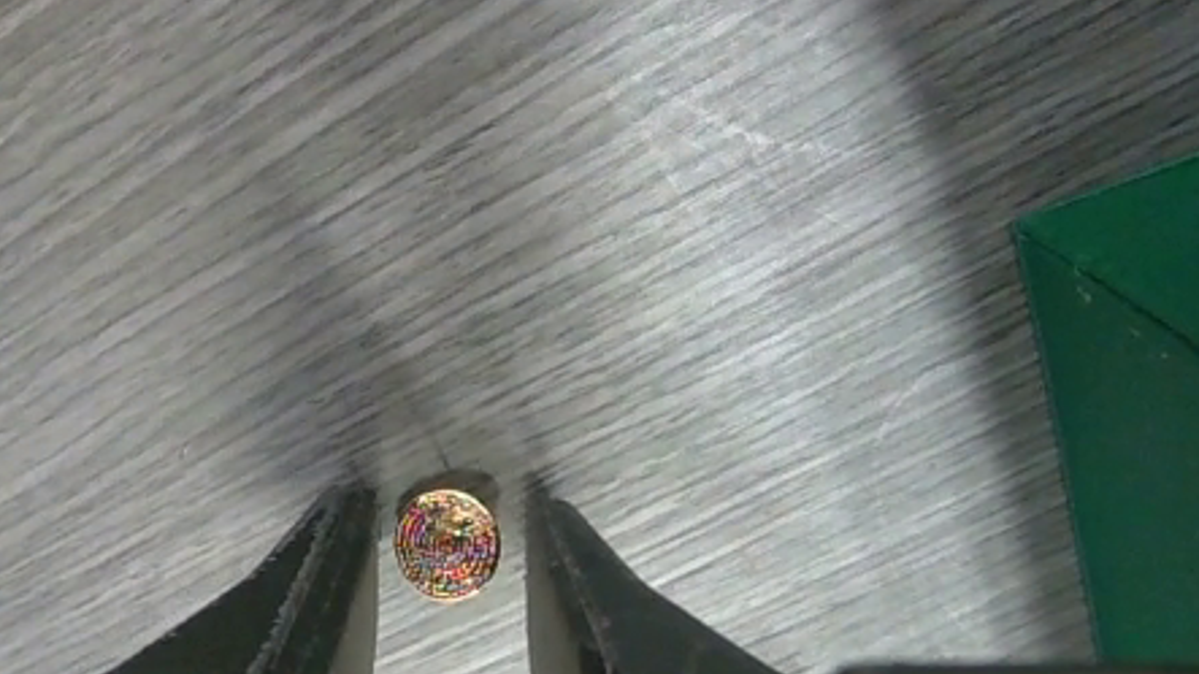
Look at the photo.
Horizontal move in the image needed to bring the tiny round stud to the green box seen at (1181,285): right.
The tiny round stud is the target; the vertical direction the green box seen at (1181,285) needs to travel in the image is down.
